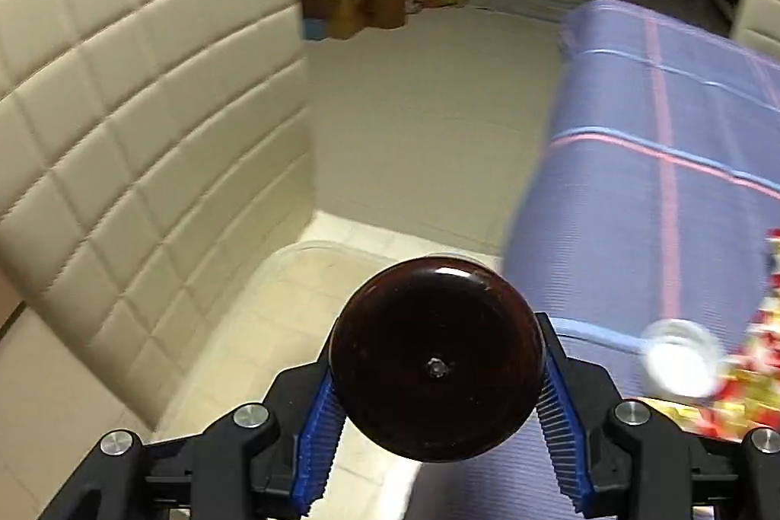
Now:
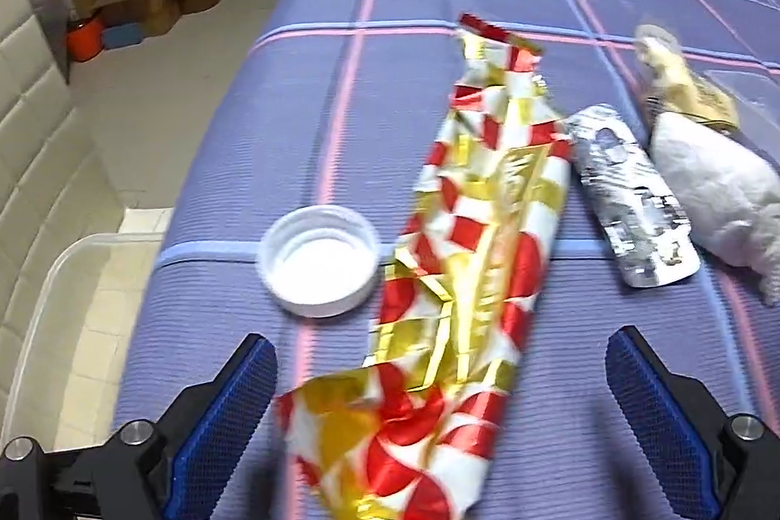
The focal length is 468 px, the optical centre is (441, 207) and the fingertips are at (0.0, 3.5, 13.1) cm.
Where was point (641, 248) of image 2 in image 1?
out of view
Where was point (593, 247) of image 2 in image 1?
out of view
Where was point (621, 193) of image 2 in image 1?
out of view
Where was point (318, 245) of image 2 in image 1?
[679, 350]
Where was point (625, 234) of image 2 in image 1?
out of view
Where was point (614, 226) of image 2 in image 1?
out of view
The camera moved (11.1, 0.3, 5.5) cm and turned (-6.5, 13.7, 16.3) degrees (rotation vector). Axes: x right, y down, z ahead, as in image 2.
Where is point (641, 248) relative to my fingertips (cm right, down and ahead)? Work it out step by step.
Match in image 1: out of view, so can't triangulate
Estimated depth ~ 15.5 cm
Right of the camera ~ 7.1 cm
Down from the camera ~ 1.5 cm
From the fingertips = (right, down, depth) - fingertips = (7.1, 1.5, 15.5) - (0.0, 3.5, 13.1) = (7.1, -2.0, 2.4) cm
Is that point where the fingertips would close? no
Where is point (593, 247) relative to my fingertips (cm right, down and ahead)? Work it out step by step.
Match in image 1: out of view, so can't triangulate
Estimated depth ~ 17.0 cm
Right of the camera ~ 5.7 cm
Down from the camera ~ 1.5 cm
From the fingertips = (right, down, depth) - fingertips = (5.7, 1.5, 17.0) - (0.0, 3.5, 13.1) = (5.7, -2.0, 3.9) cm
Is that point where the fingertips would close? no
